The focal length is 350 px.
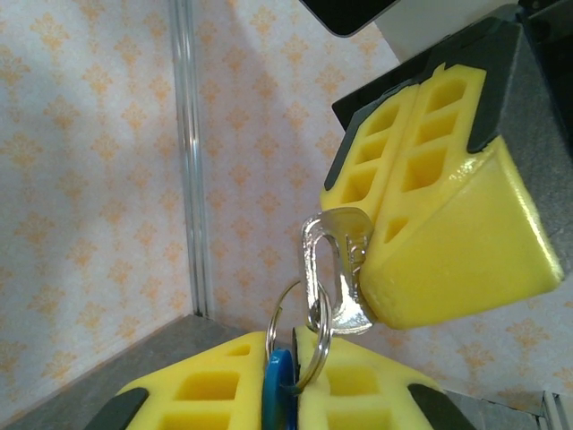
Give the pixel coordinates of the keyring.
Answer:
(324, 348)

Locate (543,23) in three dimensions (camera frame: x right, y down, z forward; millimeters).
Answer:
(72, -53, 96)

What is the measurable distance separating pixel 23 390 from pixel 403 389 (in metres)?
0.719

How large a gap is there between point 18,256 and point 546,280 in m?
0.671

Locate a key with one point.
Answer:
(328, 240)

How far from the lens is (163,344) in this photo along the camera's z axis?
73.7 cm

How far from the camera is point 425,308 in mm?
70

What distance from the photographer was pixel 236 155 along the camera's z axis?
31.10 inches

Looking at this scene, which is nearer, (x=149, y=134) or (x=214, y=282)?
(x=149, y=134)

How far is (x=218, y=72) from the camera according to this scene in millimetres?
769

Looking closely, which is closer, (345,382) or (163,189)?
(345,382)

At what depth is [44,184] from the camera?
571mm

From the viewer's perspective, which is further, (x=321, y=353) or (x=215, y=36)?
(x=215, y=36)

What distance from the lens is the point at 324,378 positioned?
0.217 ft

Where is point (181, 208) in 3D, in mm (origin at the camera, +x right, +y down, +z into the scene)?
(-241, -18, 842)

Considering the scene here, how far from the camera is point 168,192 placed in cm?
80.4

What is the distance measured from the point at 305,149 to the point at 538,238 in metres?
0.657

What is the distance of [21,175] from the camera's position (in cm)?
54.3

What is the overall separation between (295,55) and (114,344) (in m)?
0.680
